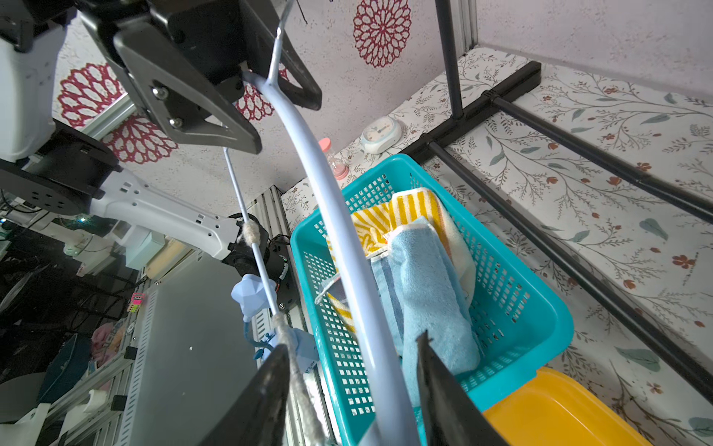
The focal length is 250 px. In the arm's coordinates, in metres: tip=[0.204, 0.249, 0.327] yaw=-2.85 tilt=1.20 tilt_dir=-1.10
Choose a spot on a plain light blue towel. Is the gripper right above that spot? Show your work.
Plain light blue towel: pixel (427, 290)
Spot straight below the gripper: (460, 417)
Offset right in the picture ≈ 0.013 m (measured in the arm's xy plane; from this camera angle, the point appears left of the landing spot)
Offset up in the picture ≈ 0.081 m
Picture right, in the arm's axes = (cos(yaw), sin(yaw)) = (cos(-2.85), sin(-2.85)) = (-0.958, -0.287)
Picture up, in the arm's axes = (-sin(yaw), cos(yaw)) = (0.287, -0.958)
Move = offset right * picture right + offset up * picture up = 0.013 * (-0.958, -0.287) + 0.081 * (0.287, -0.958) = (0.011, -0.081) m
Goal = tip + move = (0.204, 0.249) + (0.011, -0.081) = (0.215, 0.168) m
Length of the move = sqrt(0.011^2 + (-0.081)^2) = 0.082 m
Lined up (within 0.02 m)? 0.082 >= 0.02, so no
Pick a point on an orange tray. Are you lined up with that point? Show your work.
Orange tray: pixel (550, 414)
Spot straight below the gripper: (460, 417)
Offset right in the picture ≈ 0.098 m
Offset up in the picture ≈ 0.001 m
Picture right, in the arm's axes = (cos(yaw), sin(yaw)) = (cos(-2.85), sin(-2.85)) = (-0.958, -0.287)
Picture up, in the arm's axes = (-sin(yaw), cos(yaw)) = (0.287, -0.958)
Move = offset right * picture right + offset up * picture up = 0.098 * (-0.958, -0.287) + 0.001 * (0.287, -0.958) = (-0.094, -0.029) m
Goal = tip + move = (0.204, 0.249) + (-0.094, -0.029) = (0.110, 0.220) m
Length of the move = sqrt((-0.094)^2 + (-0.029)^2) = 0.098 m
Lined up (within 0.02 m)? 0.098 >= 0.02, so no
